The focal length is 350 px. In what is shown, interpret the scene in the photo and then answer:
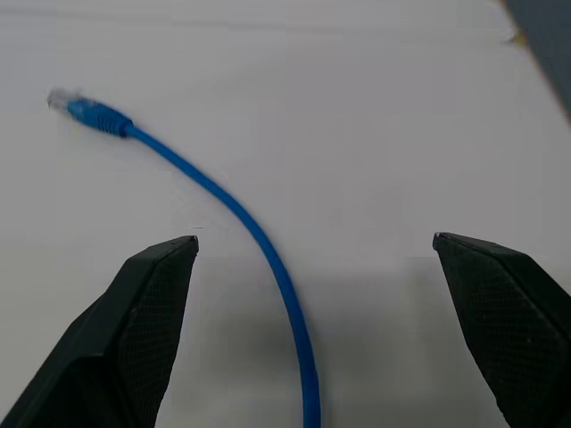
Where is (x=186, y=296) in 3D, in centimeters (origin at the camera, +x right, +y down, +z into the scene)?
(-2.6, 2.1, 9.3)

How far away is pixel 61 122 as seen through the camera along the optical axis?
0.557 ft

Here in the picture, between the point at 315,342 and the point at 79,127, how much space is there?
0.148 m

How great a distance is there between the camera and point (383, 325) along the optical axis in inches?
4.84

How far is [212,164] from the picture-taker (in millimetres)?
160

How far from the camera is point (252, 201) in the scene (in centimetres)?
15.0

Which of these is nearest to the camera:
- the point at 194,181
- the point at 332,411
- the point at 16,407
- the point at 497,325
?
the point at 16,407

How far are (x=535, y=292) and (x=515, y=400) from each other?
0.070 ft

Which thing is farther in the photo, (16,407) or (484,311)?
(484,311)

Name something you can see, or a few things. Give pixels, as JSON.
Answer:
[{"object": "cable", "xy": [223, 201]}]

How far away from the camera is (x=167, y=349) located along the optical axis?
78 mm

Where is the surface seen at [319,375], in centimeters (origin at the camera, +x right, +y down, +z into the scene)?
(1.1, 5.2, 11.5)

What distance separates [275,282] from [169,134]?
0.295ft

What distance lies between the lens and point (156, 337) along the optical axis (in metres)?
0.071

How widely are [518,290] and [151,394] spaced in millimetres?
74

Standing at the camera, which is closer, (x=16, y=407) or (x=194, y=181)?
(x=16, y=407)

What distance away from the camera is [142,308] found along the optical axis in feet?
0.217

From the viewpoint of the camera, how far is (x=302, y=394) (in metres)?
0.109
